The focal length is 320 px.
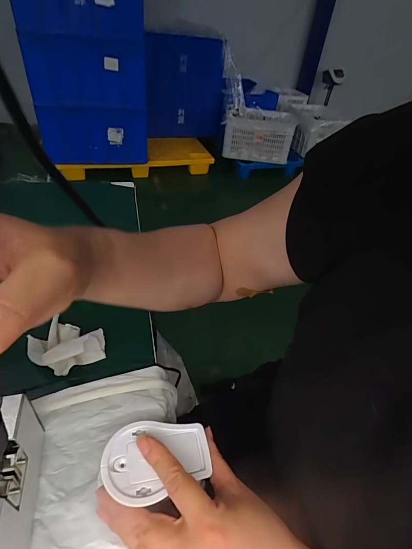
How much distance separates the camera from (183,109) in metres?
2.43

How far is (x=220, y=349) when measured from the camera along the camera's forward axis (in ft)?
4.08

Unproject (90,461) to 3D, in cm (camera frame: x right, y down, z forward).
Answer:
(-11.0, 17.9, 30.3)

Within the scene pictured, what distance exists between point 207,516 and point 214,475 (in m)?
0.04

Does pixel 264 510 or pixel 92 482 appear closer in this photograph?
pixel 264 510

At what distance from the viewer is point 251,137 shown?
2313mm

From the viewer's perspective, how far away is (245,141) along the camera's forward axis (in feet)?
7.61

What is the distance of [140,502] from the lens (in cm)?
24.3

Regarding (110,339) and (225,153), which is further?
(225,153)

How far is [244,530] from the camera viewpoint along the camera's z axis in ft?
0.75

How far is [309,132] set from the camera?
236.6 centimetres

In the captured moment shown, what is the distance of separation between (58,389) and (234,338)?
947 millimetres

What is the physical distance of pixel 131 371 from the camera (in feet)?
1.24

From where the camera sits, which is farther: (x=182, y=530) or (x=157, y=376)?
(x=157, y=376)

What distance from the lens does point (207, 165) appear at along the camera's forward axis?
2.36m

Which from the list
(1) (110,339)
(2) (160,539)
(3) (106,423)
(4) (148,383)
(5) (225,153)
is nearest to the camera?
(2) (160,539)

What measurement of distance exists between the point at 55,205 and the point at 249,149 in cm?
190.5

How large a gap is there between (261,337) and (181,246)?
3.396 feet

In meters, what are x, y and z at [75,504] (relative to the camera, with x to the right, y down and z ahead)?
(-0.113, 0.199, 0.275)

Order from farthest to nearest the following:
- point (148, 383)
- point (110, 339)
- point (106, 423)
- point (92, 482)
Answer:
1. point (110, 339)
2. point (148, 383)
3. point (106, 423)
4. point (92, 482)

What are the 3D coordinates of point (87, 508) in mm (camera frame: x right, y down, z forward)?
(-102, 201, 273)

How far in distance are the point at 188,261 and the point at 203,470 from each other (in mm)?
180

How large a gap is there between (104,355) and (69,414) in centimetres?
7.5
